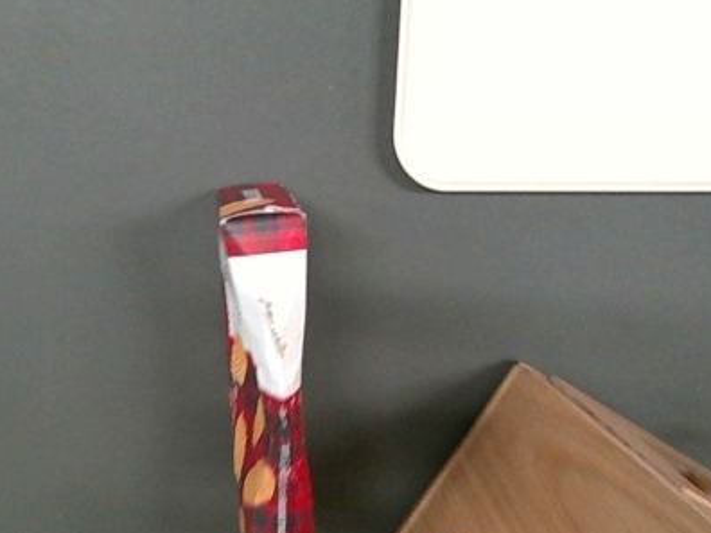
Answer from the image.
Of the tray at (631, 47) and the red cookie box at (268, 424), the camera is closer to the red cookie box.
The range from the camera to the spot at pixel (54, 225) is 40.9 cm.
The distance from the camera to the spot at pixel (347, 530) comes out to 49.2 cm.
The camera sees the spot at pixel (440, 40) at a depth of 42.5 cm.
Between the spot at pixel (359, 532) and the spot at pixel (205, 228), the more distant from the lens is the spot at pixel (359, 532).
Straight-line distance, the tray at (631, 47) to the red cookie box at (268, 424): 31.1 cm.
